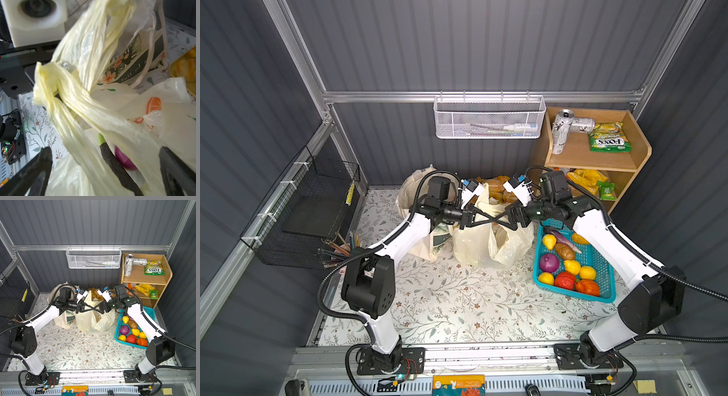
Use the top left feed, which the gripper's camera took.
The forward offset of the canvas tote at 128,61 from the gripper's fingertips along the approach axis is 22 centimeters.
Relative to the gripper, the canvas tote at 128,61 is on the right.
